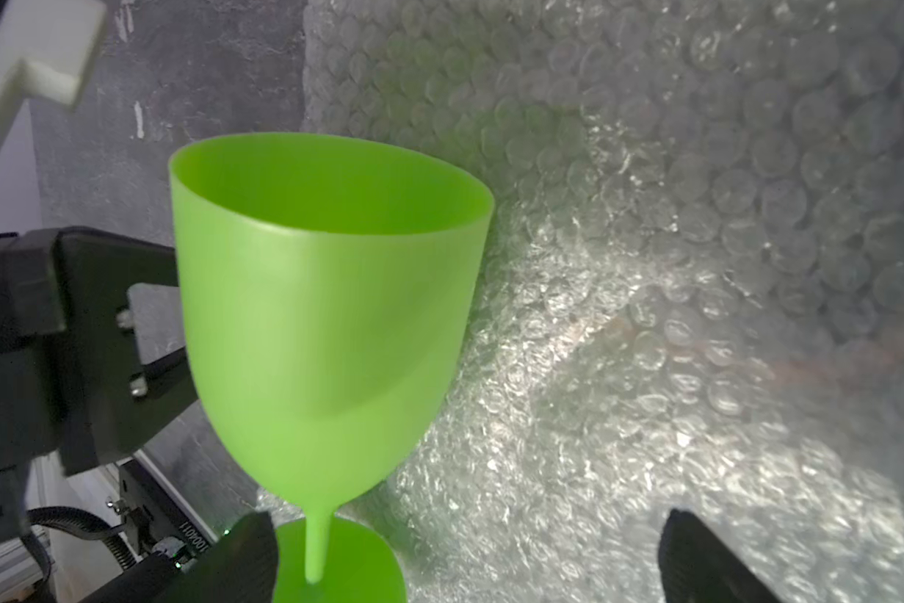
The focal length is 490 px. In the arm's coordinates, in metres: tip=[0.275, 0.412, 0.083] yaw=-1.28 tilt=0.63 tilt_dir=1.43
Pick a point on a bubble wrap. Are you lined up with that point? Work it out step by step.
Bubble wrap: pixel (785, 71)
Going straight down, the gripper lands at: (592, 396)
Gap right in the image ~ 0.039 m
Gap up in the image ~ 0.086 m
Image right, in the arm's axes = (cos(yaw), sin(yaw)) = (cos(-1.28), sin(-1.28)) = (0.287, -0.958)
Image up, in the arm's axes = (-sin(yaw), cos(yaw)) = (0.958, 0.287)
Move = gap right * image right + gap up * image up = 0.039 * (0.287, -0.958) + 0.086 * (0.958, 0.287) = (0.094, -0.013) m
Target = tip + move = (0.275, 0.412) + (0.094, -0.013) = (0.369, 0.399) m
Distance to move = sqrt(0.094**2 + (-0.013)**2) = 0.095 m
Lined up (within 0.02 m)? 0.095 >= 0.02, so no
